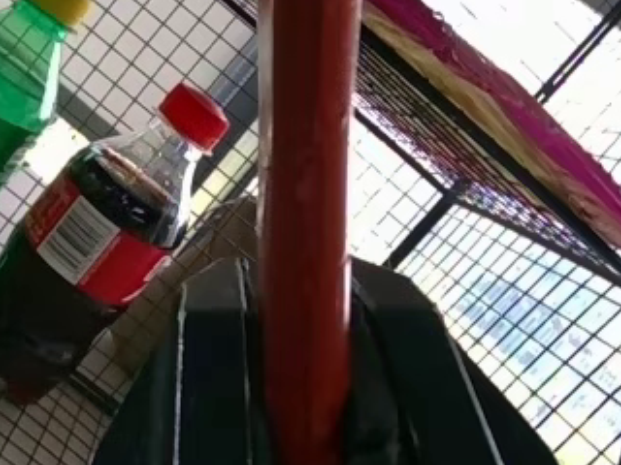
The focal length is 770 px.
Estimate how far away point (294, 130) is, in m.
0.064
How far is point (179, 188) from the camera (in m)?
0.327
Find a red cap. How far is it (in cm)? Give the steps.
Position in the image: (187, 109)
Opposite edges: (170, 91), (218, 139)
Apparent span = √((218 - 170)² + (139 - 91)²) = 68 px
True span ≈ 2.9 cm
Depth = focal length × true span / apparent span = 770 × 2.9 / 68 = 32.8 cm
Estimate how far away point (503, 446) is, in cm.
6.4
